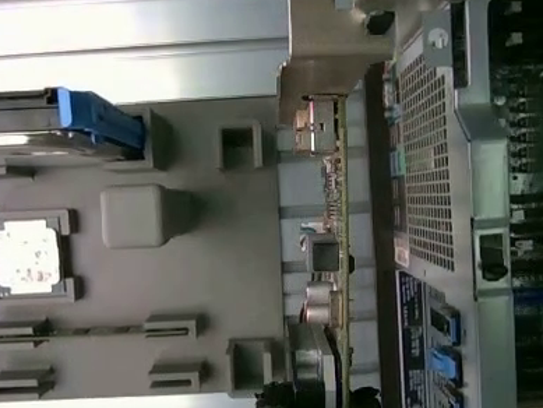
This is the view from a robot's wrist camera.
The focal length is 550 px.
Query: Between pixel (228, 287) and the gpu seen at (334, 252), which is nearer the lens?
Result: the gpu seen at (334, 252)
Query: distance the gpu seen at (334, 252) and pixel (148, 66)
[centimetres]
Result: 29.0 cm
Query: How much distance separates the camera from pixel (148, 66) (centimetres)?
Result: 39.7 cm
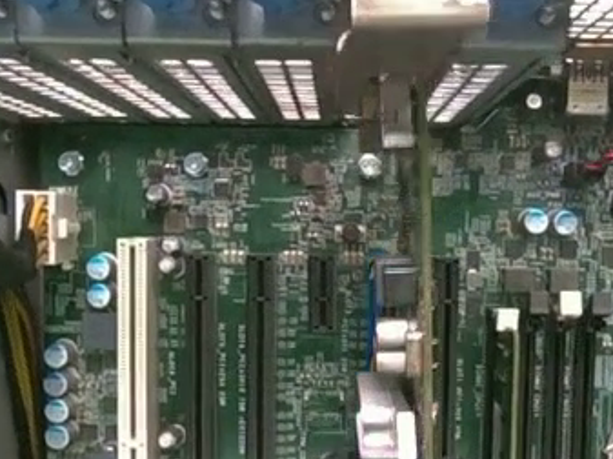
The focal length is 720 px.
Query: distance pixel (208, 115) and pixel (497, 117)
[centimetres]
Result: 9.5 cm
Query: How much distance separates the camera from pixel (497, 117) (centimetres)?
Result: 23.9 cm
